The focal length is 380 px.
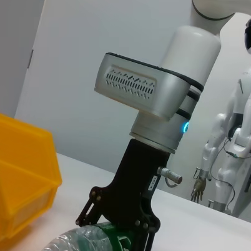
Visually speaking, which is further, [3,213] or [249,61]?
[249,61]

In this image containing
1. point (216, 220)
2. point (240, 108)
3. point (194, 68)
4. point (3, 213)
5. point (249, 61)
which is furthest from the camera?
point (249, 61)

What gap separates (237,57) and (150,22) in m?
1.816

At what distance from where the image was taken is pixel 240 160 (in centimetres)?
187.3

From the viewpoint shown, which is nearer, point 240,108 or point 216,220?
point 216,220

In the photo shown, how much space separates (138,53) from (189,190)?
1.946 m

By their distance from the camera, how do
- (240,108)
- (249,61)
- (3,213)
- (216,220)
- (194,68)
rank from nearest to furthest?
(3,213) → (194,68) → (216,220) → (240,108) → (249,61)

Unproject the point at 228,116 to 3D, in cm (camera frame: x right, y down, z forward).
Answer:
(61.7, -5.4, 231.3)

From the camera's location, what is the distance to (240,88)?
2082 mm

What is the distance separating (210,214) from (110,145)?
291 millimetres

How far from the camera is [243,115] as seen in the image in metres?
1.919

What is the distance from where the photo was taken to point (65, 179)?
0.707 meters

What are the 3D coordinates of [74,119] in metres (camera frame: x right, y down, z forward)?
(-0.123, -0.014, 0.912)

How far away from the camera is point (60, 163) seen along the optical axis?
2.596 ft

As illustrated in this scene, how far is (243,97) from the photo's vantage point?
2040 mm

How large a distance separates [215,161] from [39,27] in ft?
5.759

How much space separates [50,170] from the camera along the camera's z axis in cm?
50.9

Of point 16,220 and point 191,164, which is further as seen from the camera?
point 191,164

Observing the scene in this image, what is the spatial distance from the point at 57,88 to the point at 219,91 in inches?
74.04

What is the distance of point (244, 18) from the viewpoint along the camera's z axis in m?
2.519

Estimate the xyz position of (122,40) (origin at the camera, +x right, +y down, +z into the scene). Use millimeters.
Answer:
(-7, -198, 884)

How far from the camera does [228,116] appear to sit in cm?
229.7

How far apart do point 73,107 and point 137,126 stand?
485 millimetres
